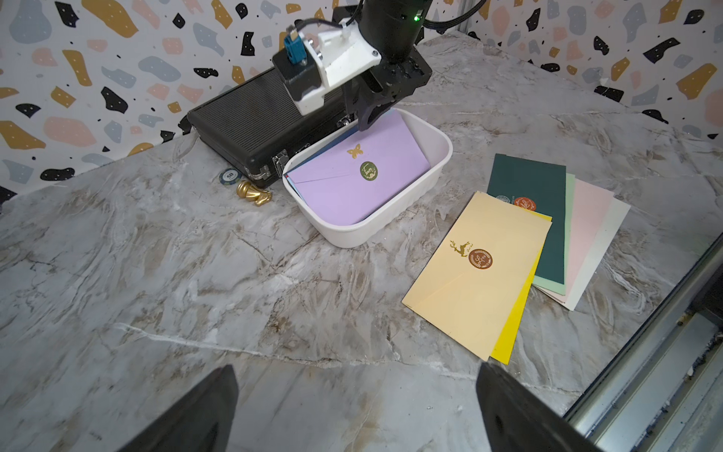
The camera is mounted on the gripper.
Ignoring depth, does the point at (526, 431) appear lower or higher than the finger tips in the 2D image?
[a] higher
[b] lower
b

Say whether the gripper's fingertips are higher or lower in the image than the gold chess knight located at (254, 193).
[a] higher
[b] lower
b

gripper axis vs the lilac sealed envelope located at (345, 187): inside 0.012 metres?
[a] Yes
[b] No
b

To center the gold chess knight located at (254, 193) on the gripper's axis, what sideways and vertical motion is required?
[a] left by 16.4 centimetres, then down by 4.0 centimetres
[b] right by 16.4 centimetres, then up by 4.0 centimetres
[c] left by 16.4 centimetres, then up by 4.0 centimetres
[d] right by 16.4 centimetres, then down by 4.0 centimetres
a

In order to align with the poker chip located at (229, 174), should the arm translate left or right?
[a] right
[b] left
b

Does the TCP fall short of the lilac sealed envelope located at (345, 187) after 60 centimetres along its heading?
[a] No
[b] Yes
a

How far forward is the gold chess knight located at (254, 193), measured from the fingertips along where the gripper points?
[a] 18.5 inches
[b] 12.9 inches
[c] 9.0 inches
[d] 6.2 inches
b

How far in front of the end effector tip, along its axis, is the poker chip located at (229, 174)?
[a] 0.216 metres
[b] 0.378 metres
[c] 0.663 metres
b

